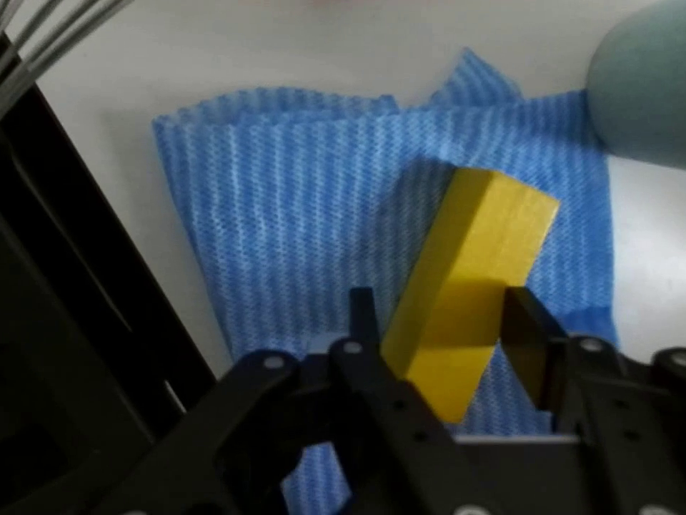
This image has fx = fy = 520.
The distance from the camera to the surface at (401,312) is 183 millimeters.
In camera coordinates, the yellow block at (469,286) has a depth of 166 millimeters.
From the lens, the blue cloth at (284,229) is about 168 millimeters away.
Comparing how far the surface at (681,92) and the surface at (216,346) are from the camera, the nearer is the surface at (681,92).
